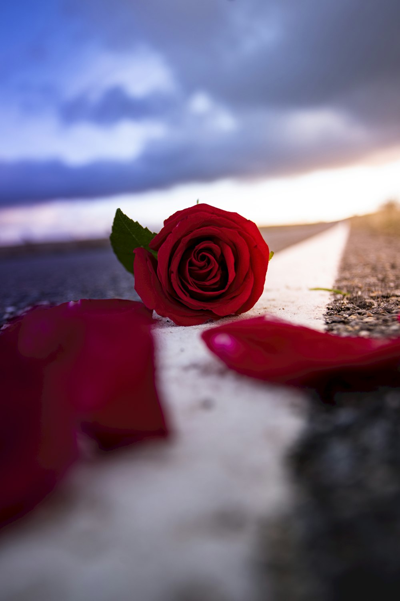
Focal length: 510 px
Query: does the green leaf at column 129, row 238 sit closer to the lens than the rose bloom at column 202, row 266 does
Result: No
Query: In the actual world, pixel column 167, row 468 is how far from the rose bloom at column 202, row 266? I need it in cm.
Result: 10.2 centimetres
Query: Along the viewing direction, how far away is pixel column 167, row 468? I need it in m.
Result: 0.138 metres
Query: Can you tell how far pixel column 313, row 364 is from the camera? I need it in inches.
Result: 6.6 inches
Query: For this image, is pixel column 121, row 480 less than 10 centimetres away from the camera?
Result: No
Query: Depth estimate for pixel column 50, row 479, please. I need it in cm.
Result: 14.1 centimetres
